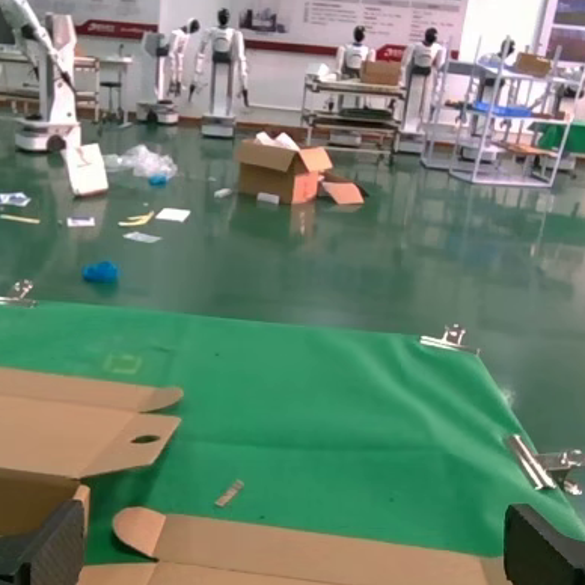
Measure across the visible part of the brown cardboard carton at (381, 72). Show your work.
Actual size ≈ 38.6 cm
Edges: (362, 71), (400, 74)
Size in the image = √((400 − 362)² + (74 − 71)²) = 38 px
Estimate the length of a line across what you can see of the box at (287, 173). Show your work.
Actual size ≈ 58.3 cm
Edges: (240, 168), (318, 177)
Size in the image = √((318 − 240)² + (177 − 168)²) = 79 px
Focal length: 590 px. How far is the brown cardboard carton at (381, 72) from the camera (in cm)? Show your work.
Distance = focal length × actual size / size in the image = 590 × 38.6 / 38 = 599.3 cm
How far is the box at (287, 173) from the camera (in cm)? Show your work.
Distance = focal length × actual size / size in the image = 590 × 58.3 / 79 = 435.4 cm
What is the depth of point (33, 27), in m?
4.77
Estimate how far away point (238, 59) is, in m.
6.25
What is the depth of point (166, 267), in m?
3.04
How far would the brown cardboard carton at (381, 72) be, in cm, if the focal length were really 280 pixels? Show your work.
Distance = focal length × actual size / size in the image = 280 × 38.6 / 38 = 284.4 cm
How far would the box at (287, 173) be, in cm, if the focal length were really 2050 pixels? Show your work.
Distance = focal length × actual size / size in the image = 2050 × 58.3 / 79 = 1512.8 cm
